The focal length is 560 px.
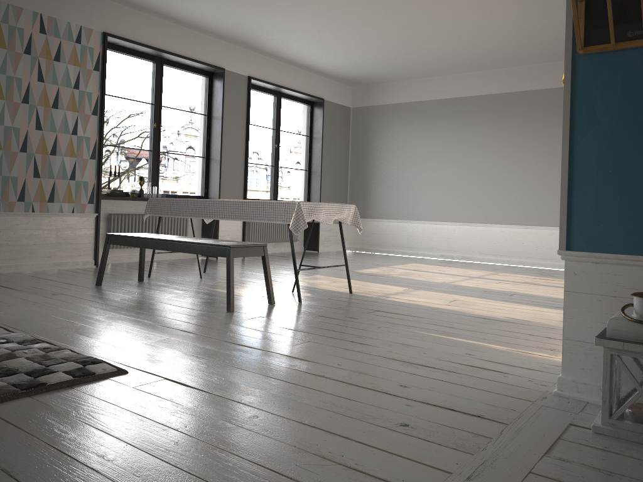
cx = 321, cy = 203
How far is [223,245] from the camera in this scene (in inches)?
155

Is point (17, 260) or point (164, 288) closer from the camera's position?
point (164, 288)

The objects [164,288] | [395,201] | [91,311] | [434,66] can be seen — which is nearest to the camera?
[91,311]

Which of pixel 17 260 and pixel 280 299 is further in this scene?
pixel 17 260

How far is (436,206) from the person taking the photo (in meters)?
9.14

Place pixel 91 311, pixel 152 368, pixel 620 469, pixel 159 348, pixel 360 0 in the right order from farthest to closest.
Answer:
pixel 360 0 > pixel 91 311 > pixel 159 348 > pixel 152 368 > pixel 620 469

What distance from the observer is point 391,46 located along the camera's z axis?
24.9 feet

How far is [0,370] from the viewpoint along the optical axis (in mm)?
2272

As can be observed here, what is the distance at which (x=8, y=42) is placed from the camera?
5.41m

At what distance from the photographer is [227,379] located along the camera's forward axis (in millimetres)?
2339

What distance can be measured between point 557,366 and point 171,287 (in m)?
3.26

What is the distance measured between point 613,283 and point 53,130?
544 cm

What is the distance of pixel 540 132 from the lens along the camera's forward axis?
8.18 meters

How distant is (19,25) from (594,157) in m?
5.45

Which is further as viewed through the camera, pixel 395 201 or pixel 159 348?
pixel 395 201

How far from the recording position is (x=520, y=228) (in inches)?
327

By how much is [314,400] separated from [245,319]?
156 cm

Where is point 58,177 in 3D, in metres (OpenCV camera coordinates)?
(-2.76, -0.26, 5.83)

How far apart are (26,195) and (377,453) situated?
5.07 metres

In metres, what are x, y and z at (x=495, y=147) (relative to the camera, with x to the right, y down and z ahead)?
(2.69, -0.85, 8.58)

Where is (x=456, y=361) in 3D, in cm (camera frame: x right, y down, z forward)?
(67, 78, 275)

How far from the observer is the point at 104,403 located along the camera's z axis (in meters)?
2.01

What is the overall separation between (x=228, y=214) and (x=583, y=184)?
3091mm
